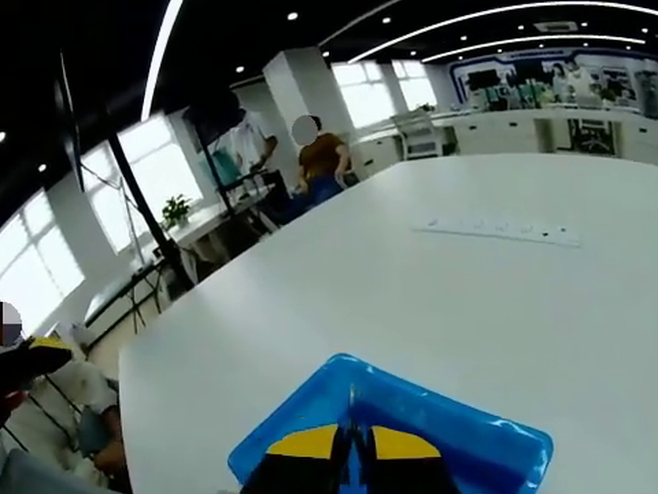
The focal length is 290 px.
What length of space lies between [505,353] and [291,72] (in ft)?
13.679

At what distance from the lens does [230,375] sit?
0.320 metres

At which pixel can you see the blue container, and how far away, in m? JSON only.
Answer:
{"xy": [458, 430], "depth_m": 0.139}

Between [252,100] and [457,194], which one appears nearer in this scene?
[457,194]

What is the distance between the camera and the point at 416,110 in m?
2.489

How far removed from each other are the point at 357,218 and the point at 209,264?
2.335 meters

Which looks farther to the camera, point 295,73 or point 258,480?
point 295,73

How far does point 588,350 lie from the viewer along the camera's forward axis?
0.522 ft

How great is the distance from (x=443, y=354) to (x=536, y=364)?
8.7 centimetres

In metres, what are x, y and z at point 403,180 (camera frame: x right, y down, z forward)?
(0.224, -0.208, 0.855)

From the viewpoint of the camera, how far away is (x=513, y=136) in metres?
1.912

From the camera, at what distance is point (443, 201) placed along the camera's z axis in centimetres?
57.4

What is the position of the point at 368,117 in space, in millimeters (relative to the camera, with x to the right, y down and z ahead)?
(669, -2410, 4944)

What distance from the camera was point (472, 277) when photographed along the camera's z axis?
1.040 ft

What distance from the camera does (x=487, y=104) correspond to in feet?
13.068

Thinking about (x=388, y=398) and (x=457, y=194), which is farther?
(x=457, y=194)

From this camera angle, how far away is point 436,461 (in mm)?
63

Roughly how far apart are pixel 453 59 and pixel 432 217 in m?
7.126
